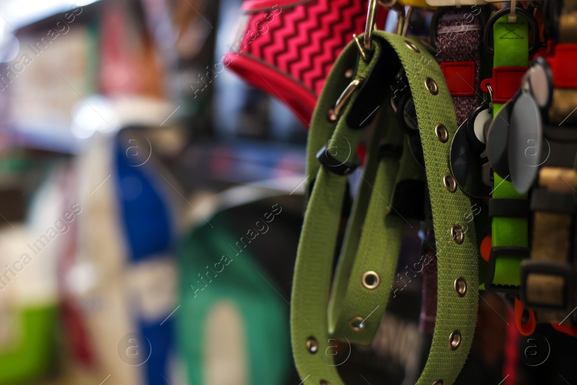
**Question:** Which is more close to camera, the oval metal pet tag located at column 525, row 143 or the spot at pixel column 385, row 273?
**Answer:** The oval metal pet tag located at column 525, row 143

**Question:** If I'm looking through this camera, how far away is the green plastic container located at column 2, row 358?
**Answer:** 180 cm

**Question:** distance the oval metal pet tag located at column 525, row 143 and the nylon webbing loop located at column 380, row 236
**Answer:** 14 cm

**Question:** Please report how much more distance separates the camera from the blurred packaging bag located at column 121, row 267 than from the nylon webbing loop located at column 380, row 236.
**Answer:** 80 cm

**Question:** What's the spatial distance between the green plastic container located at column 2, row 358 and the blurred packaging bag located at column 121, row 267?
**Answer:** 57 cm

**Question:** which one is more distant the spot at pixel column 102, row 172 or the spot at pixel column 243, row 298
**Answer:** The spot at pixel column 102, row 172

